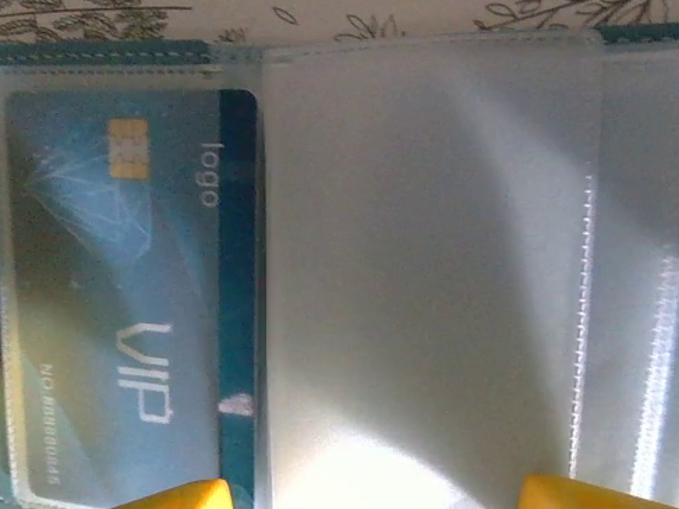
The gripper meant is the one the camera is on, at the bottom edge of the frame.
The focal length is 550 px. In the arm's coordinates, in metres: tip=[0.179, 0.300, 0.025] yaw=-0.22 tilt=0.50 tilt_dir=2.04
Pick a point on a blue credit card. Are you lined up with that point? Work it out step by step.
Blue credit card: pixel (103, 286)
Going straight down, the gripper lands at: (389, 493)
Gap right in the image ≈ -0.057 m
Gap up in the image ≈ 0.039 m
Image right, in the arm's axes = (cos(yaw), sin(yaw)) = (cos(-0.22), sin(-0.22)) = (0.976, -0.218)
Image up, in the arm's axes = (-sin(yaw), cos(yaw)) = (0.218, 0.976)
Move = gap right · image right + gap up · image up = -0.057 · (0.976, -0.218) + 0.039 · (0.218, 0.976) = (-0.047, 0.050) m
Target = tip + move = (0.179, 0.300) + (-0.047, 0.050) = (0.132, 0.350) m
Distance to move = √((-0.047)² + 0.050²) = 0.069 m
Lined up (within 0.02 m)? 0.069 ≥ 0.02, so no
